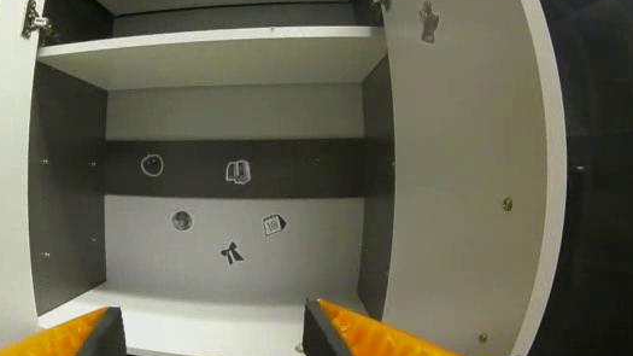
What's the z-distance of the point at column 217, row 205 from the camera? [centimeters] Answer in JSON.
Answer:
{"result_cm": 69.7}
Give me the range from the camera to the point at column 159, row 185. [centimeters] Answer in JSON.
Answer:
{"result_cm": 68.7}
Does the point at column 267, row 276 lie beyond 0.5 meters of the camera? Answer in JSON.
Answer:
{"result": true}
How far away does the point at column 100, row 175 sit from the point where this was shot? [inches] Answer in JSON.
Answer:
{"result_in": 25.8}
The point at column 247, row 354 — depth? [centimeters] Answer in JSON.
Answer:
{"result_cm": 45.8}
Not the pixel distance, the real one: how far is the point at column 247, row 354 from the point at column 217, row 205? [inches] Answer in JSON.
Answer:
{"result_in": 13.2}
